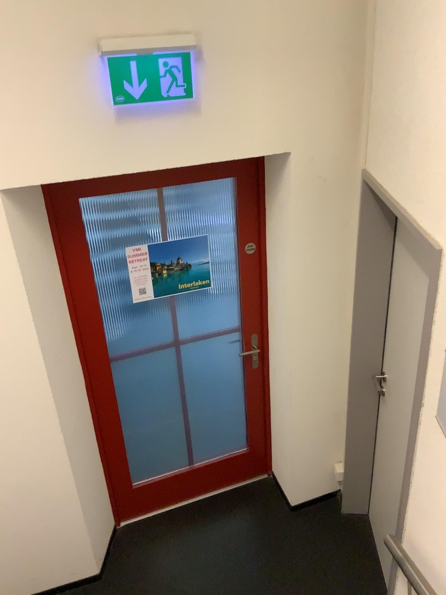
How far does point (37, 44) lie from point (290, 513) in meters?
2.71

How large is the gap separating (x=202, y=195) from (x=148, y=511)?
6.34 feet

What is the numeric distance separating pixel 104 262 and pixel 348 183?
3.92ft

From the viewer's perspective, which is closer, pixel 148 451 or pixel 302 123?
pixel 302 123

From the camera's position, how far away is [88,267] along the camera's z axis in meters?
2.32

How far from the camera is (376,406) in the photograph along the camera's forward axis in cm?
259

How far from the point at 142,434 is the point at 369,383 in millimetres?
1334

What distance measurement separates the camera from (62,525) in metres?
2.44

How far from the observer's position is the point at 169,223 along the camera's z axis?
7.92ft

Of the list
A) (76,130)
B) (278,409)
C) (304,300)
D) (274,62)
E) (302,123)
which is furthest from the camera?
(278,409)

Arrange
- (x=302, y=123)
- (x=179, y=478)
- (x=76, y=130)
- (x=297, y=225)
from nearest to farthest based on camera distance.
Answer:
1. (x=76, y=130)
2. (x=302, y=123)
3. (x=297, y=225)
4. (x=179, y=478)

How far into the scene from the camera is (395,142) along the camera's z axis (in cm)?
163

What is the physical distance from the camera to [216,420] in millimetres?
3039

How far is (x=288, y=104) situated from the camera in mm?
2002

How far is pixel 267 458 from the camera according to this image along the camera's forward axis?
3.19m

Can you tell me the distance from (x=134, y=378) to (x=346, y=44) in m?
1.90

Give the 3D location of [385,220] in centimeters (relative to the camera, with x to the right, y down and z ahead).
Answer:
(71, -30, 214)

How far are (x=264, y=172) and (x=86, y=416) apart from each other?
150 cm

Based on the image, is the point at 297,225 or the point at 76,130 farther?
the point at 297,225

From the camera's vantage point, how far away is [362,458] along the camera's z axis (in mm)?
2752

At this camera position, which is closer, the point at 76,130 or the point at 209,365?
the point at 76,130

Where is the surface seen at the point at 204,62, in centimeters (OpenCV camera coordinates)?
(-6, -84, 183)

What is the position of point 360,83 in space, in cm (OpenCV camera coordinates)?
(57, -86, 206)
